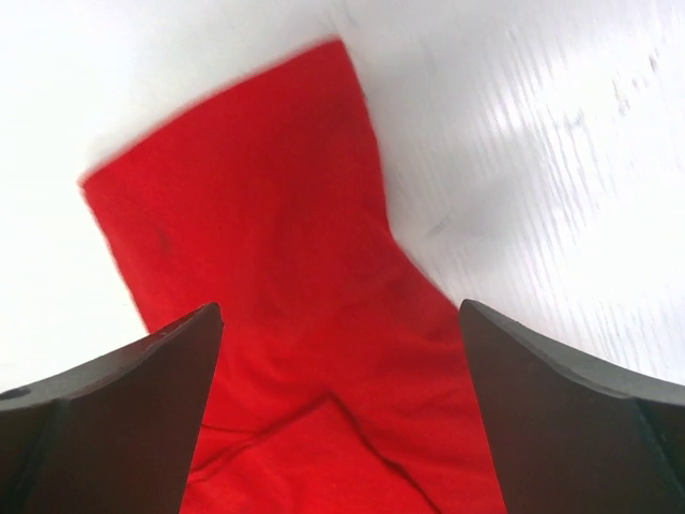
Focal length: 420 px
**Question:** What depth would a depth sensor at the camera report for the spot at (x=334, y=35)?
a: 0.165 metres
b: 0.078 metres
**Answer:** a

**Question:** Compute the depth of the spot at (x=490, y=282) in camera coordinates.
a: 0.187 metres
b: 0.121 metres
**Answer:** a

**Question:** Quick one: depth of the spot at (x=445, y=446)?
a: 0.742 metres
b: 0.221 metres
c: 0.405 metres
**Answer:** b

**Question:** Does the camera see the spot at (x=143, y=307) at a greater distance than the spot at (x=93, y=28)?
a: Yes
b: No
**Answer:** a

**Question:** What's the range from the camera to the spot at (x=106, y=199)?
a: 0.215 metres
b: 0.332 metres
c: 0.140 metres
**Answer:** a

